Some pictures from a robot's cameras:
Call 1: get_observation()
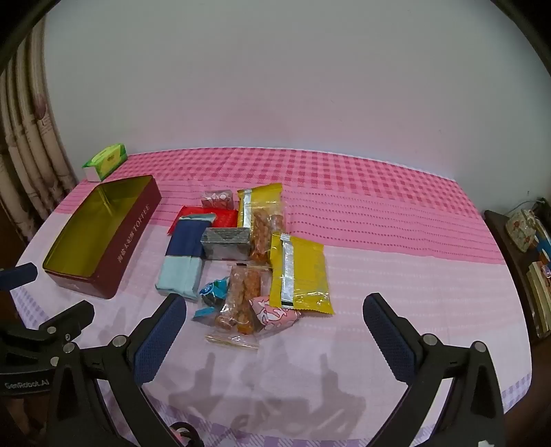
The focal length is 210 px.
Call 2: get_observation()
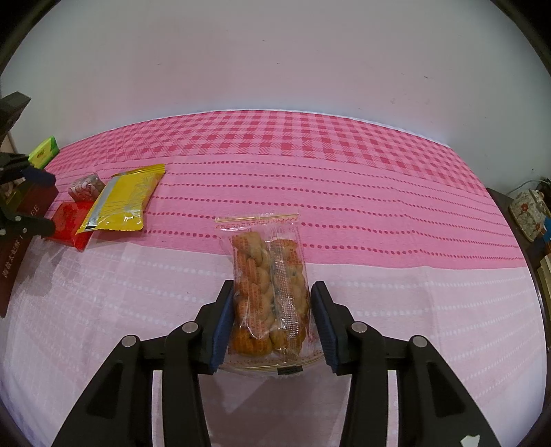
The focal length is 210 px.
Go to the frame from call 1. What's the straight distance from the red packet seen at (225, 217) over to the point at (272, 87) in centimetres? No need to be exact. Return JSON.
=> {"answer_cm": 32}
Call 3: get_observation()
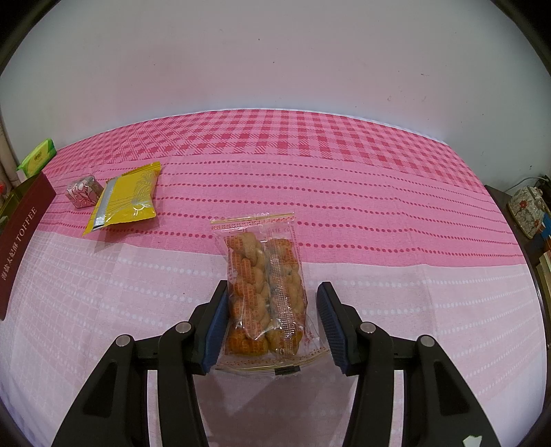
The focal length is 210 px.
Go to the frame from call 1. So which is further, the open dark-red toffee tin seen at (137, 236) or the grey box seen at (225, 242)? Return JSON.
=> {"answer": "open dark-red toffee tin"}
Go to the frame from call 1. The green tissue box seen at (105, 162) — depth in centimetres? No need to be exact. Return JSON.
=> {"answer_cm": 44}
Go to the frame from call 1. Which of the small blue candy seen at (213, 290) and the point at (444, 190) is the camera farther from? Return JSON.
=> {"answer": "point at (444, 190)"}
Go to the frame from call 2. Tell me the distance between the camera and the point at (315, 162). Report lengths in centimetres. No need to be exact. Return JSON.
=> {"answer_cm": 22}
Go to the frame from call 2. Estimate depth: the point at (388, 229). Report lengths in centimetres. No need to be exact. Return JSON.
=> {"answer_cm": 16}
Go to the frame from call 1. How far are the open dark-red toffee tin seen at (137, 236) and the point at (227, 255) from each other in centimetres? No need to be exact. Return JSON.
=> {"answer_cm": 16}
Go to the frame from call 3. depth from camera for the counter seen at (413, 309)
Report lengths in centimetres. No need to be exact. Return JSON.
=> {"answer_cm": 11}
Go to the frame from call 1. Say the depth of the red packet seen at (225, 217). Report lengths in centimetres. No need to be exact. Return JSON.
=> {"answer_cm": 30}
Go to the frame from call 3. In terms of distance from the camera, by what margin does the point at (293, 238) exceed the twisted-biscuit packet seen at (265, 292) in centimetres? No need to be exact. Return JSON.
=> {"answer_cm": 2}
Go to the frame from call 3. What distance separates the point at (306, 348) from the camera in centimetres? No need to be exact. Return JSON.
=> {"answer_cm": 9}
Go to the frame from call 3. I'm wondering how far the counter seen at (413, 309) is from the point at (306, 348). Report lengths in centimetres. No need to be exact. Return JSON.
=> {"answer_cm": 8}
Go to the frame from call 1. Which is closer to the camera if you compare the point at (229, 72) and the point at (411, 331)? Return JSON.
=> {"answer": "point at (411, 331)"}
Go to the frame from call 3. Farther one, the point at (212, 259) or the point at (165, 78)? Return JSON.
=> {"answer": "point at (165, 78)"}
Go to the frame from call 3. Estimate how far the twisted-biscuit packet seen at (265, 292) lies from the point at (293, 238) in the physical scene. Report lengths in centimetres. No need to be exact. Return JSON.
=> {"answer_cm": 4}
